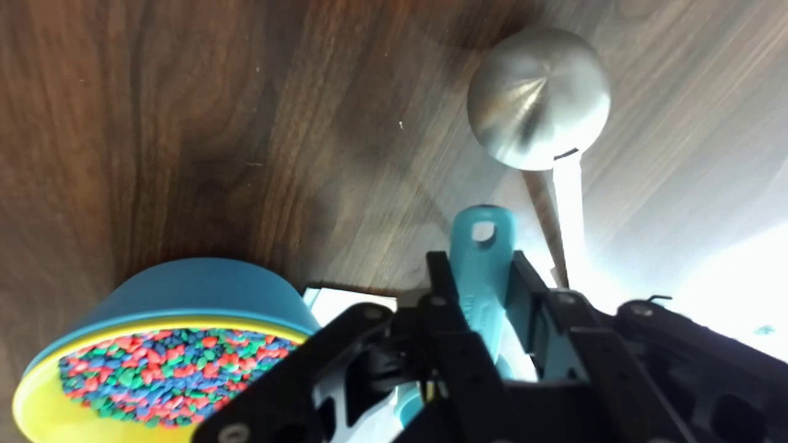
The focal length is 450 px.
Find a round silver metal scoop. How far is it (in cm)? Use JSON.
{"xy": [540, 87], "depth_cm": 19.5}
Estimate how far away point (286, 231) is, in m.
0.282
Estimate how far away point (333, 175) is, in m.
0.259
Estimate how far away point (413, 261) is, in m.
0.328
